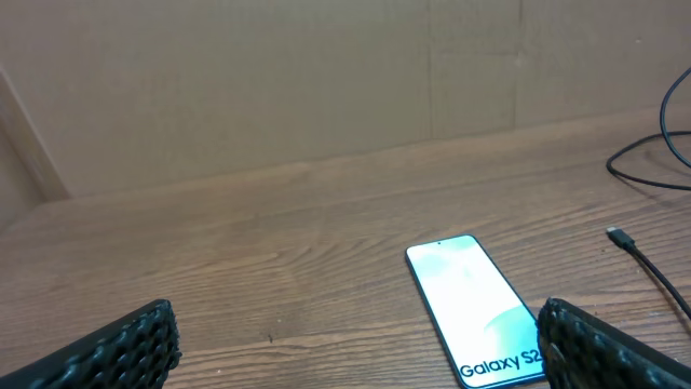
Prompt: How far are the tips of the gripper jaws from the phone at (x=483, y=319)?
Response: approx. 224 millimetres

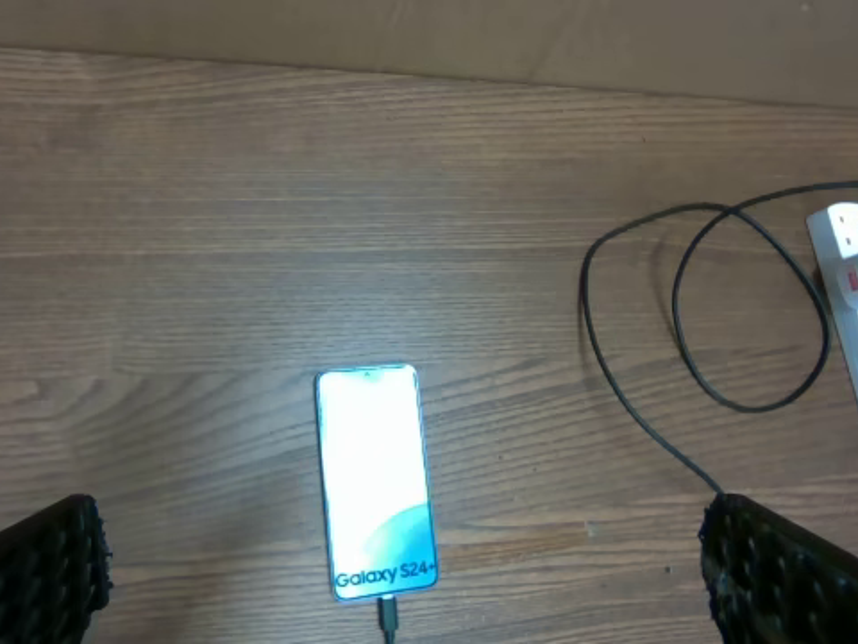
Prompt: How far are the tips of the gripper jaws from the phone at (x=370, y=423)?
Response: approx. 328 millimetres

